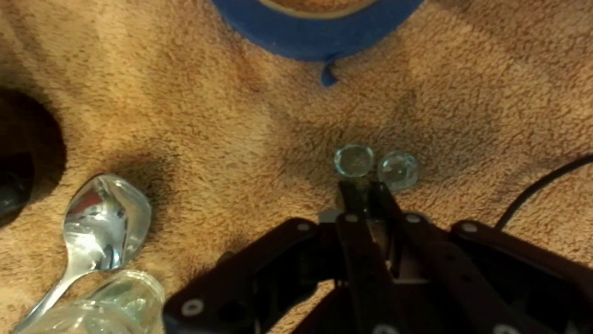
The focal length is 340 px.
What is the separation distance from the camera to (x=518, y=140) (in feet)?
0.55

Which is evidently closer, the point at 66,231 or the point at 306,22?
the point at 306,22

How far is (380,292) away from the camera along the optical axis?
0.08 m

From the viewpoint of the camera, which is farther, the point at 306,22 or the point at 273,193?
the point at 273,193

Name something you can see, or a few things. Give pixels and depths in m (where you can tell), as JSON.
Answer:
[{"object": "brown tablecloth", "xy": [186, 93], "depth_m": 0.161}, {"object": "blue tape roll", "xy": [314, 19], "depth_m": 0.134}, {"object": "spoon", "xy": [103, 220], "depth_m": 0.152}, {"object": "black cable", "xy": [547, 176]}]

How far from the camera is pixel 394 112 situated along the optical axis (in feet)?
0.54

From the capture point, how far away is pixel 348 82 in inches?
6.32

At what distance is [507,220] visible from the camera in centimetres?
16.3

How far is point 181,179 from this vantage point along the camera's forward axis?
169mm

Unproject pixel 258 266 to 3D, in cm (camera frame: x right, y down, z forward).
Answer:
(-1.2, 2.8, 9.9)

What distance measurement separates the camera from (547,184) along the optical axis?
169 mm

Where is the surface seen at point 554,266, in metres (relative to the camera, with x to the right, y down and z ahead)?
(0.075, 0.029, 0.100)

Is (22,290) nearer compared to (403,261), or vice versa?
(403,261)

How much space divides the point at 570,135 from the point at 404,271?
0.390ft

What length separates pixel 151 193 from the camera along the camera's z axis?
0.559 feet

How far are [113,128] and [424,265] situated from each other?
150 millimetres

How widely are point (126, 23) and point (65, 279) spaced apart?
0.13 meters

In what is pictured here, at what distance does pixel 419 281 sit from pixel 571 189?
0.418 feet
